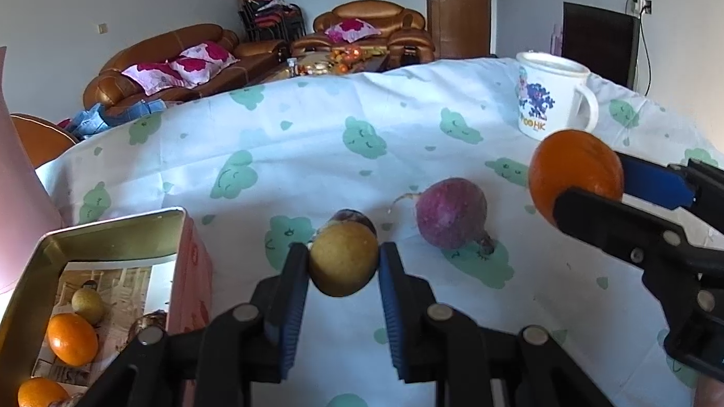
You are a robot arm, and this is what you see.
Which of the purple round fruit seen at column 451, row 213 or the small yellow-brown fruit seen at column 343, row 258 would a ball rolled straight from the camera at constant speed hit first, if aimed at each in turn? The small yellow-brown fruit
Using a depth slice that isolates whichever of the purple round fruit seen at column 451, row 213 and the small yellow-brown fruit seen at column 343, row 258 is nearer, would the slice contain the small yellow-brown fruit seen at column 343, row 258? Yes
